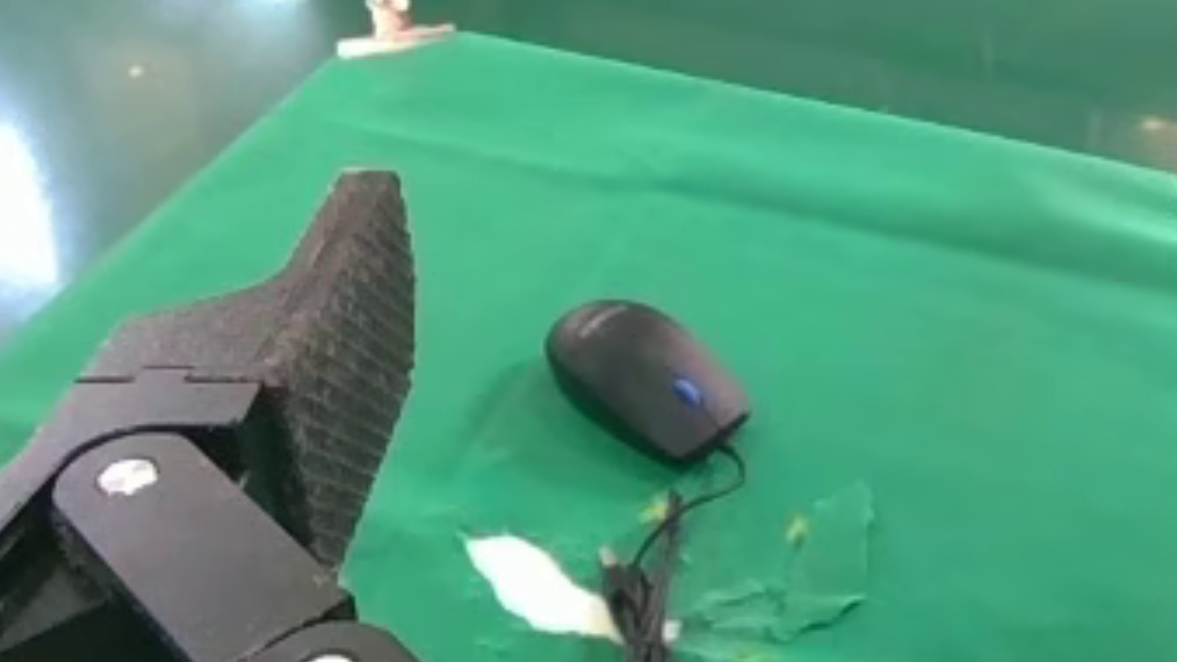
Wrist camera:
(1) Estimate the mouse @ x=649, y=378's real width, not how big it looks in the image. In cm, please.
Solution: Somewhere near 5.8 centimetres.
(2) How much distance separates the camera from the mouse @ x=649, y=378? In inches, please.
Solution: The depth is 26.7 inches.
